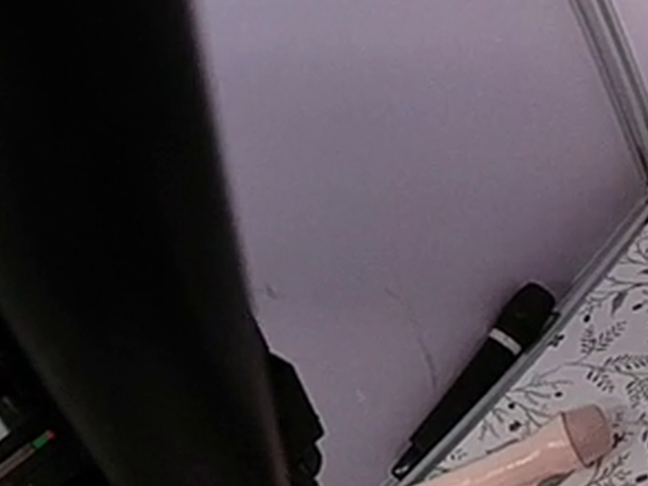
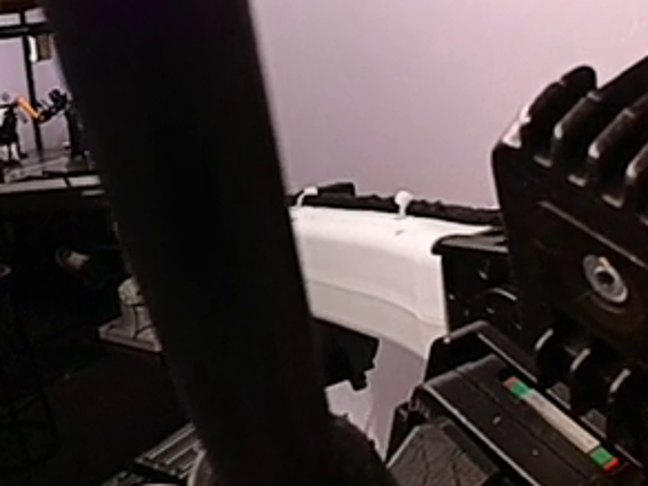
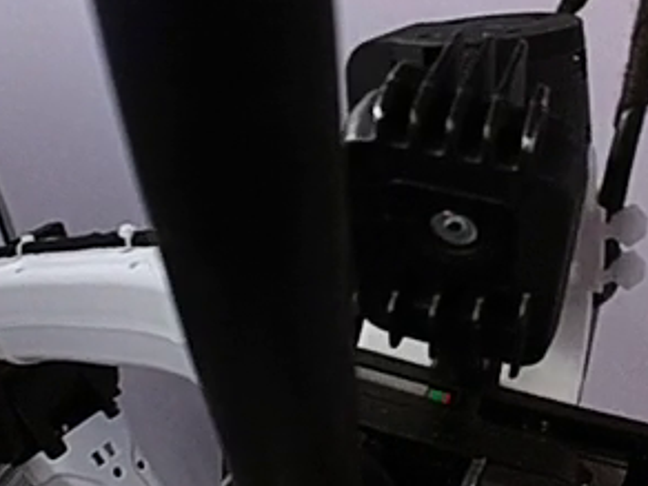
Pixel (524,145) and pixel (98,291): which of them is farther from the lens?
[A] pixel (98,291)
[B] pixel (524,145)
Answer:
[A]
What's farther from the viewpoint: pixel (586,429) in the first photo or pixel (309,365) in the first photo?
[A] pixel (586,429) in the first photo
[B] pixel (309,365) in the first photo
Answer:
[B]
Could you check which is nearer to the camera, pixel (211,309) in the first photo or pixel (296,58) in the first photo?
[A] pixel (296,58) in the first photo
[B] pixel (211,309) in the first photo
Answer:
[B]
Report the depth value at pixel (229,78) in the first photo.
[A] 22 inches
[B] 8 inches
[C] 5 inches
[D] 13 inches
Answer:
[A]
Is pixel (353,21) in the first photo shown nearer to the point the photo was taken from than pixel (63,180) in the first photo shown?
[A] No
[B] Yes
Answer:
[A]
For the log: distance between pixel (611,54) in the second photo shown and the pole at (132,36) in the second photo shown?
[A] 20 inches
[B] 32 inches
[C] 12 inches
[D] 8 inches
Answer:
[A]
